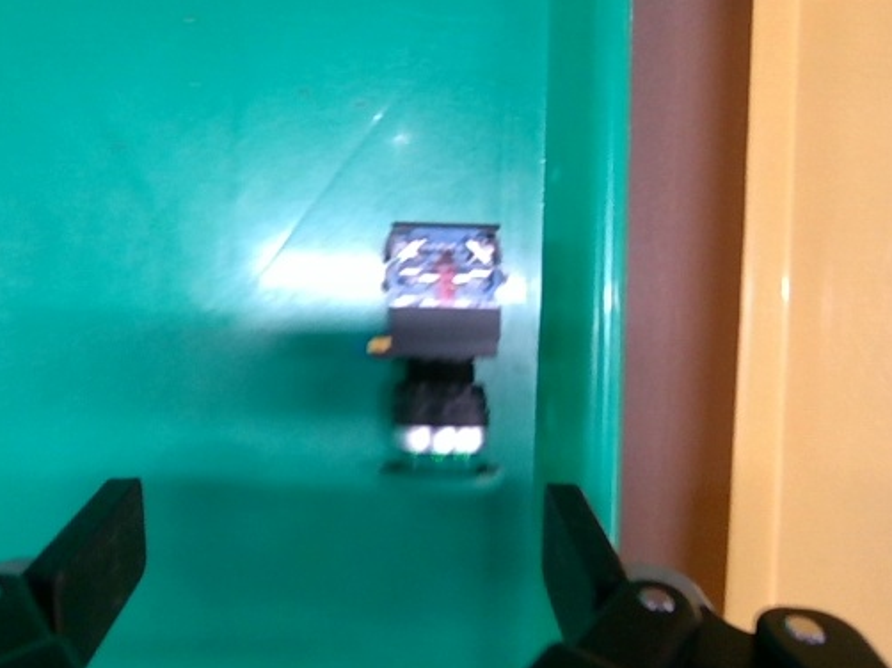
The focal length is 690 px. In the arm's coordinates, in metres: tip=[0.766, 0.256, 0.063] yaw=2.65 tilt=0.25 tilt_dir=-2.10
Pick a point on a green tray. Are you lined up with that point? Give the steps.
Green tray: pixel (151, 70)
Going straight down, the gripper lands at: (359, 459)
Gap right in the picture ≈ -0.069 m
Gap up in the picture ≈ 0.131 m
Picture right, in the arm's axes = (cos(yaw), sin(yaw)) = (cos(2.65), sin(2.65)) = (-0.882, 0.472)
Picture up, in the arm's axes = (-sin(yaw), cos(yaw)) = (-0.472, -0.882)
Move = gap right × picture right + gap up × picture up = -0.069 × (-0.882, 0.472) + 0.131 × (-0.472, -0.882) = (-0.001, -0.148) m
Target = tip + move = (0.766, 0.256) + (-0.001, -0.148) = (0.765, 0.108) m
Distance to move = √((-0.001)² + (-0.148)²) = 0.148 m
Lined up (within 0.02 m)? 0.148 ≥ 0.02, so no
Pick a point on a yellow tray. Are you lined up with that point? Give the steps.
Yellow tray: pixel (846, 443)
Going straight down, the gripper lands at: (359, 459)
Gap right in the picture ≈ 0.164 m
Gap up in the picture ≈ 0.001 m
Picture right, in the arm's axes = (cos(yaw), sin(yaw)) = (cos(2.65), sin(2.65)) = (-0.882, 0.472)
Picture up, in the arm's axes = (-sin(yaw), cos(yaw)) = (-0.472, -0.882)
Move = gap right × picture right + gap up × picture up = 0.164 × (-0.882, 0.472) + 0.001 × (-0.472, -0.882) = (-0.145, 0.077) m
Target = tip + move = (0.766, 0.256) + (-0.145, 0.077) = (0.621, 0.333) m
Distance to move = √((-0.145)² + 0.077²) = 0.164 m
Lined up (within 0.02 m)? 0.164 ≥ 0.02, so no
